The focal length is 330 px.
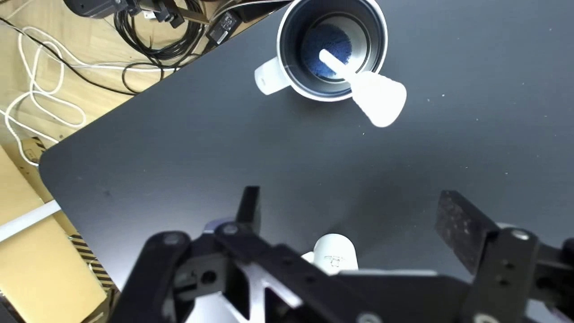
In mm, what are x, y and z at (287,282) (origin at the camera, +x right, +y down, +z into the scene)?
(0, 30, 83)

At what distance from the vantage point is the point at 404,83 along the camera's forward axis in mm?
466

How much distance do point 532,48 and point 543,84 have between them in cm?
5.1

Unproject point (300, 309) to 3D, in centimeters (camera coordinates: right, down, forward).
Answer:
(0.3, 3.5, 7.9)

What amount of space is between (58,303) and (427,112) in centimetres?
146.5

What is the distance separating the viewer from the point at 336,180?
526mm

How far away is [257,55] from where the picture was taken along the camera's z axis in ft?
1.597

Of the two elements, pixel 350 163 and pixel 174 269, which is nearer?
pixel 174 269

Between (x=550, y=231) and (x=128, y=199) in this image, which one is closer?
(x=550, y=231)

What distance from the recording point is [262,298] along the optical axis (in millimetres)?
98

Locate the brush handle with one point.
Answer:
(379, 96)

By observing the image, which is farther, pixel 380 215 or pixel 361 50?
pixel 380 215

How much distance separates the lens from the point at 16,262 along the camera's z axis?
1.178m

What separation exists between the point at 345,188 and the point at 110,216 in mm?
440

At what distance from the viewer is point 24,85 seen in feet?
4.690

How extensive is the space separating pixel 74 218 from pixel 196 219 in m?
0.253

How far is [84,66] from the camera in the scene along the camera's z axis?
1.354m

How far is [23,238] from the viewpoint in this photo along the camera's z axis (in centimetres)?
122.4
